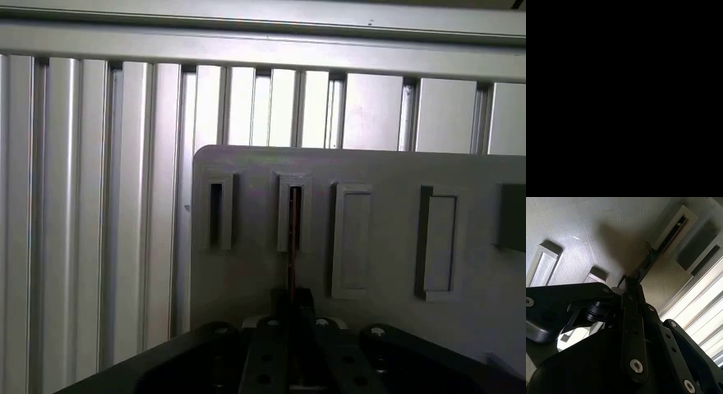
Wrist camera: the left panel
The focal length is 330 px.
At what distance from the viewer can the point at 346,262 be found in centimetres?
16.2

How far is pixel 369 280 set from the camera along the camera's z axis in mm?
169

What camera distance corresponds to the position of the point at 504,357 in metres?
0.17

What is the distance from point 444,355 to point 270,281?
8.8cm

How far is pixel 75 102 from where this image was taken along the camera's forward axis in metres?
0.17

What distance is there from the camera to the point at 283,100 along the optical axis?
173 mm

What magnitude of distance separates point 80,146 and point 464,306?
8.82 inches

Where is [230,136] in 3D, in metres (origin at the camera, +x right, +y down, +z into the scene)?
(-0.018, -0.034, 0.174)

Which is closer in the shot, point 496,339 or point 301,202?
point 301,202

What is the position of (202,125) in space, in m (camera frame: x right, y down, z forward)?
(-0.033, -0.040, 0.174)

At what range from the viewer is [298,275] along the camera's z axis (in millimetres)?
166

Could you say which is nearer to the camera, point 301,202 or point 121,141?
point 301,202

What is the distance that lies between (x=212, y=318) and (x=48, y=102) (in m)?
0.15

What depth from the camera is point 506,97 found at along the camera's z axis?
0.17 metres

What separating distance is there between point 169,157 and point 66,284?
9.2cm

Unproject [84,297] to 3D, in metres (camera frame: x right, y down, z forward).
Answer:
(-0.100, 0.054, 0.179)

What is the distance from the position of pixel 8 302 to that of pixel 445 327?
24.0 centimetres

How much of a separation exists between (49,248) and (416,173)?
0.20 m

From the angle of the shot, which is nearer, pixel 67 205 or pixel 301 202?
pixel 301 202

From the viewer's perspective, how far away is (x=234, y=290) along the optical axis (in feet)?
0.56

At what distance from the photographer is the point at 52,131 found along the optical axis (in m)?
0.17
